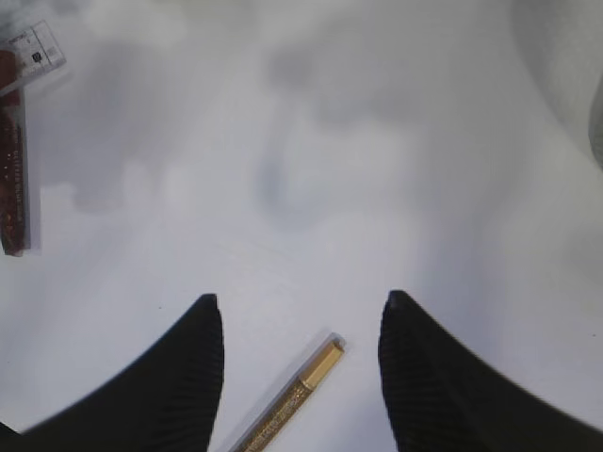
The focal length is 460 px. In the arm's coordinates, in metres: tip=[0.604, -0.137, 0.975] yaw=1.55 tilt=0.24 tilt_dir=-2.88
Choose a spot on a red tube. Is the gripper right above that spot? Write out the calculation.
Red tube: at (11, 160)
Going straight down, the gripper lands at: (313, 194)
Gap right in the image ≈ -0.193 m
Gap up in the image ≈ 0.021 m
Image right, in the arm's axes = (cos(yaw), sin(yaw)) = (cos(1.55), sin(1.55)) = (0.021, 1.000)
Image up, in the arm's axes = (-sin(yaw), cos(yaw)) = (-1.000, 0.021)
Move = gap right × image right + gap up × image up = -0.193 × (0.021, 1.000) + 0.021 × (-1.000, 0.021) = (-0.025, -0.193) m
Goal = tip + move = (0.604, -0.137) + (-0.025, -0.193) = (0.579, -0.330) m
Distance to move = √((-0.025)² + (-0.193)²) = 0.195 m
Lined up (within 0.02 m)? 0.195 ≥ 0.02, so no
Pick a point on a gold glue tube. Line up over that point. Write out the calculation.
Gold glue tube: at (293, 400)
Going straight down, the gripper lands at: (313, 194)
Gap right in the image ≈ -0.011 m
Gap up in the image ≈ -0.133 m
Image right, in the arm's axes = (cos(yaw), sin(yaw)) = (cos(1.55), sin(1.55)) = (0.021, 1.000)
Image up, in the arm's axes = (-sin(yaw), cos(yaw)) = (-1.000, 0.021)
Move = gap right × image right + gap up × image up = -0.011 × (0.021, 1.000) + (-0.133) × (-1.000, 0.021) = (0.133, -0.014) m
Goal = tip + move = (0.604, -0.137) + (0.133, -0.014) = (0.737, -0.151) m
Distance to move = √(0.133² + (-0.014)²) = 0.134 m
Lined up already (within 0.02 m)? 0.134 ≥ 0.02, so no
